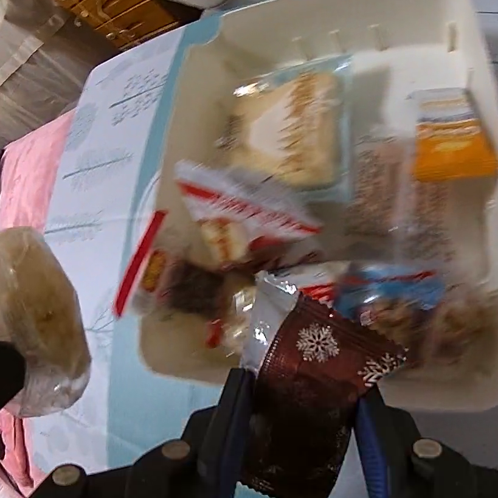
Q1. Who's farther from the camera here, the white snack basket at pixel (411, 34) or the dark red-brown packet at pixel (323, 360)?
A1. the white snack basket

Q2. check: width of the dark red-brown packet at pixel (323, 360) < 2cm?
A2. no

